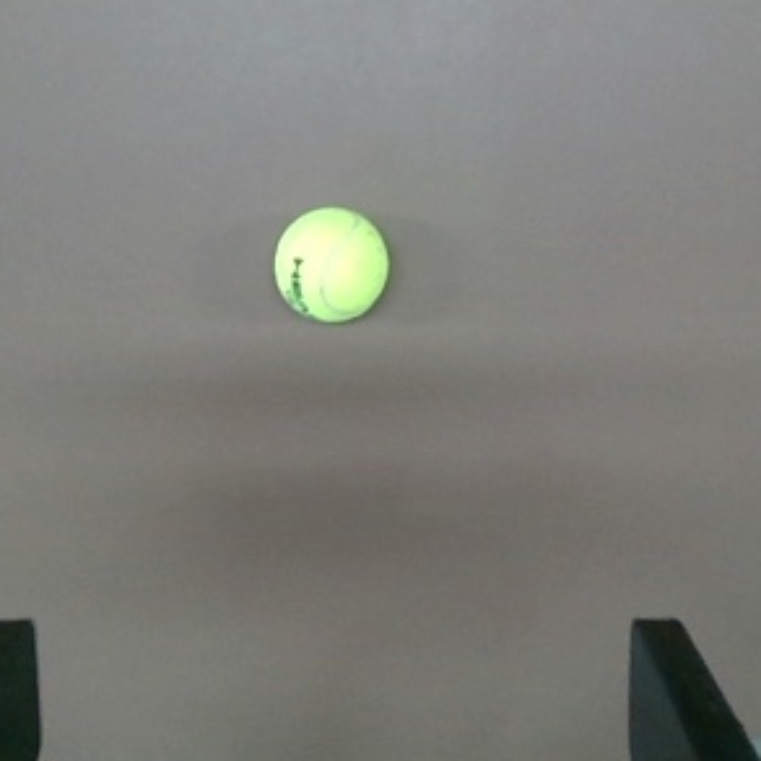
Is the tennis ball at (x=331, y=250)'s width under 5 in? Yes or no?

yes

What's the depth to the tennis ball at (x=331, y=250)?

It's 22 in away.

